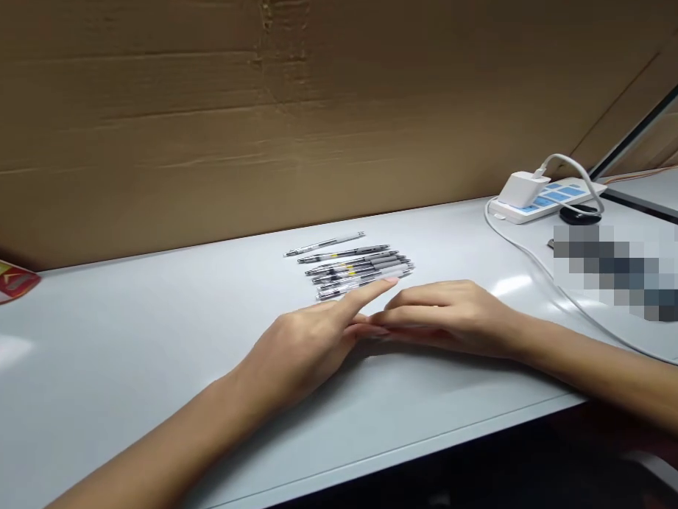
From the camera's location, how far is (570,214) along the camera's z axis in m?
0.376

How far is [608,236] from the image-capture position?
0.335 metres

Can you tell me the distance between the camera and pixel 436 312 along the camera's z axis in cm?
17.3

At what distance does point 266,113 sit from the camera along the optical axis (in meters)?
0.295

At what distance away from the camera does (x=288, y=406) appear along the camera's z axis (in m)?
0.167

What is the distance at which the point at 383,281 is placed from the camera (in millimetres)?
185

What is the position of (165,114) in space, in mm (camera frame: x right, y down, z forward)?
(-197, -211, 274)

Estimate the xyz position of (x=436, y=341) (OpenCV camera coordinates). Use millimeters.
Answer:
(84, 99, 195)

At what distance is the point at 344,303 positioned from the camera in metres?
0.168

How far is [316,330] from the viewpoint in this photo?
161 millimetres

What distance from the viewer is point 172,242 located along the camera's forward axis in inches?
15.40

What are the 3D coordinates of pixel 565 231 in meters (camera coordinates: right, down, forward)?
(0.356, -0.048, 0.357)

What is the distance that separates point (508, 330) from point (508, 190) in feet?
1.134
